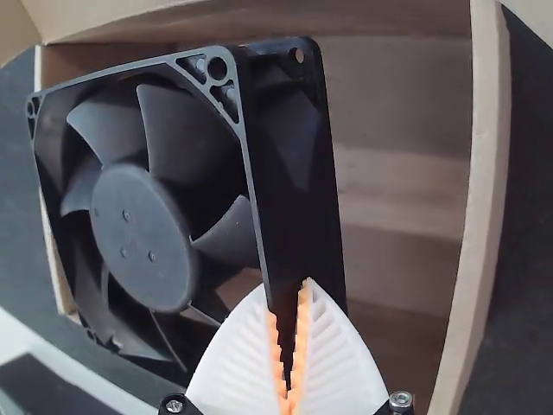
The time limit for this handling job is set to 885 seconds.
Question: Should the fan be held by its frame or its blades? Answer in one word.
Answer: Frame

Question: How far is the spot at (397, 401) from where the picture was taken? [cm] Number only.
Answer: 10

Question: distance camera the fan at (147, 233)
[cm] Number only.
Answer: 15

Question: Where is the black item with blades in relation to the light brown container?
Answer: Inside it

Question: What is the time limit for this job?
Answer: The time limit is 885 seconds.

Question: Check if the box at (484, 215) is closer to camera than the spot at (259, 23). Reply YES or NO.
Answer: YES.

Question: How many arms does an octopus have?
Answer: Eight arms

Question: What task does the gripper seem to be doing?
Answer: Picking or placing a fan

